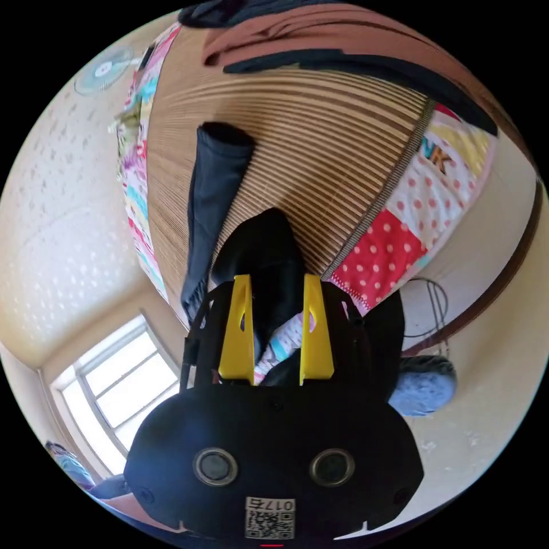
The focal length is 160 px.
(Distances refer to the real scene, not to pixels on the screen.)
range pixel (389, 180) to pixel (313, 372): 151 mm.
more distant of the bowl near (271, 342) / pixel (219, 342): Bowl not visible.
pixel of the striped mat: (320, 154)
